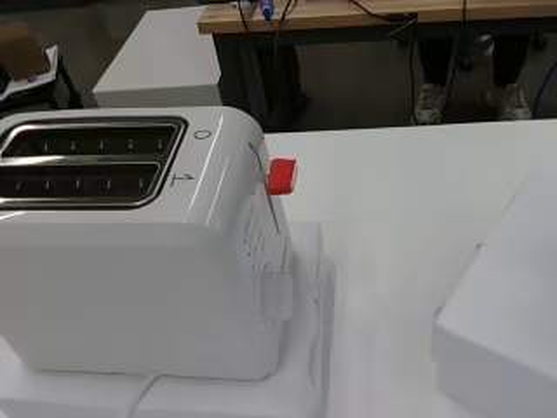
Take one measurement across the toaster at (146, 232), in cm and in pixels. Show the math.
Physical span ~ 21.9 cm
Endpoints: (146, 110), (146, 373)
Apparent span = 373 - 110 = 263 px
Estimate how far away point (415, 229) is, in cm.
60.4
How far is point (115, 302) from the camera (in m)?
0.388
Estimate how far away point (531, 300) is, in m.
0.396
